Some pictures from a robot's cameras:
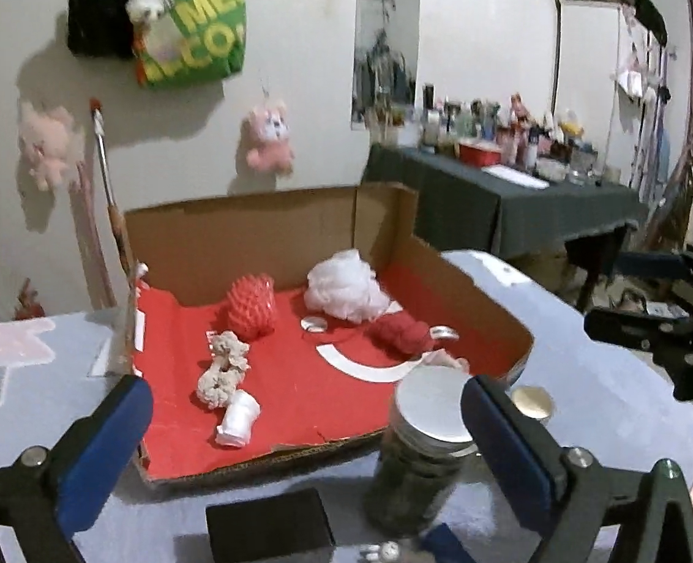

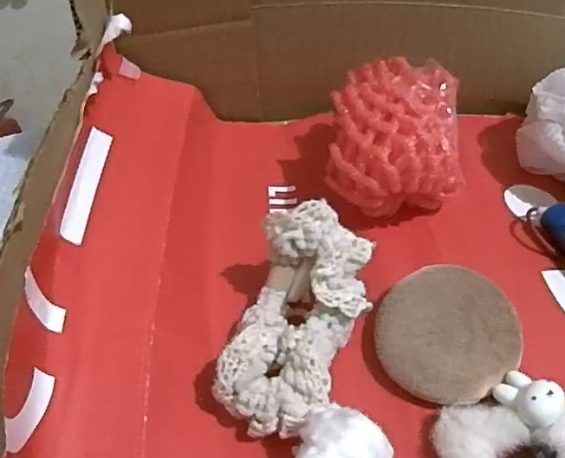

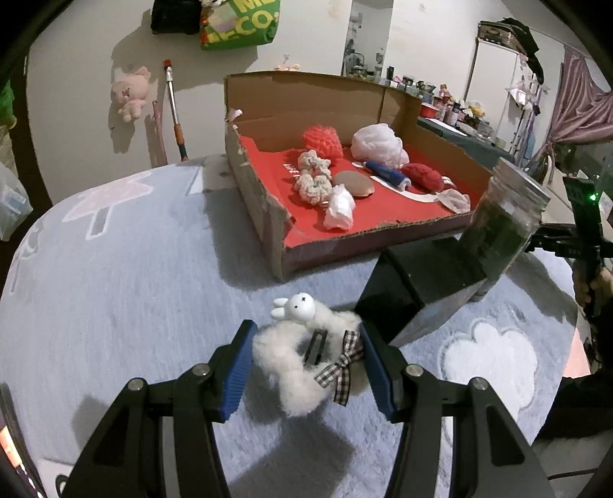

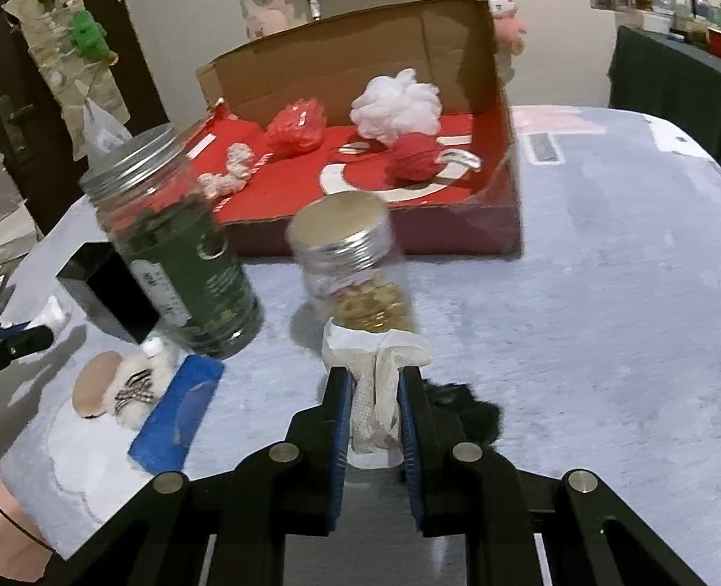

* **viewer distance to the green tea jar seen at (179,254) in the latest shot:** 0.17 meters
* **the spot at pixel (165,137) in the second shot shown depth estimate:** 0.23 meters
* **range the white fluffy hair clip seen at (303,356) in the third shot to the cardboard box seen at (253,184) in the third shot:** 0.13 meters
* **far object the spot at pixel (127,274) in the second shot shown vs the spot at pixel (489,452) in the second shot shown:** The spot at pixel (127,274) in the second shot shown
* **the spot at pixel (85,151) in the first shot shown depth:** 0.94 meters
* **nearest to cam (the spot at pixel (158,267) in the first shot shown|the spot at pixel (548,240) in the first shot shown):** The spot at pixel (158,267) in the first shot shown
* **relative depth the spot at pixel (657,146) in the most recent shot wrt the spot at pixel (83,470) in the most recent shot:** 0.10 meters
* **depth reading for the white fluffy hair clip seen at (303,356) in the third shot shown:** 0.10 meters
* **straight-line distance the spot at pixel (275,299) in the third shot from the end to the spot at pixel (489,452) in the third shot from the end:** 0.09 meters
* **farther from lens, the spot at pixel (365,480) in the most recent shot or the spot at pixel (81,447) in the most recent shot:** The spot at pixel (81,447) in the most recent shot
